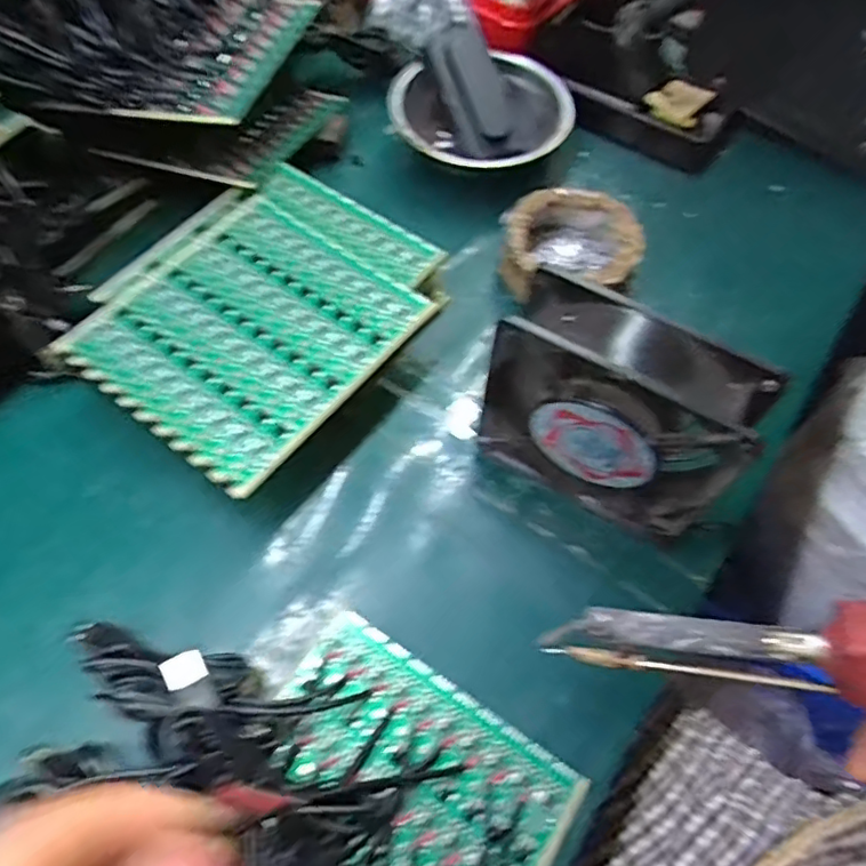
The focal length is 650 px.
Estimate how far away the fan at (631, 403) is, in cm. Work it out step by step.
Edge pixels: (495, 331), (756, 455)
Real span ≈ 14.3 cm
Span in pixels = √((756 - 495)² + (455 - 331)²) = 289 px
Distance = focal length · real span / span in pixels = 650 · 14.3 / 289 = 32.2 cm
